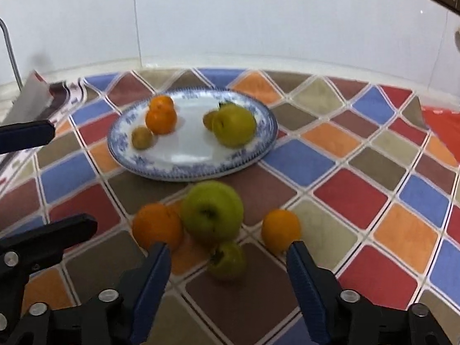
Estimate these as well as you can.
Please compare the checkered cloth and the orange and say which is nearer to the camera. the orange
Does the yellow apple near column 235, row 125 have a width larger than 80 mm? no
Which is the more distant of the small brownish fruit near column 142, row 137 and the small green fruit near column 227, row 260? the small brownish fruit
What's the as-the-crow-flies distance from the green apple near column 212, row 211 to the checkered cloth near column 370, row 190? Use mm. 186 mm
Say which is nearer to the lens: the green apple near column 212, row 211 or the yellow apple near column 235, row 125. the green apple
